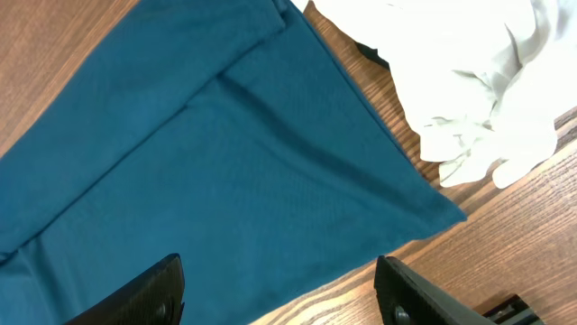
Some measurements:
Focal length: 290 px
How much up or down, in tool terms, separates the jaws' aim from the white garment located at <480, 54>? Answer: Up: 2.1 in.
Are the gripper fingertips closer than 7 in to the blue garment located at <209, 152>? (yes/no) Answer: No.
Which way is the white garment located at <480, 54> from the fingertips, left or right, and how far? Answer: Right: 5.9 in.
Looking down the gripper's axis, how far ahead of the tips is the white garment located at <480, 54>? Answer: 6.6 in.
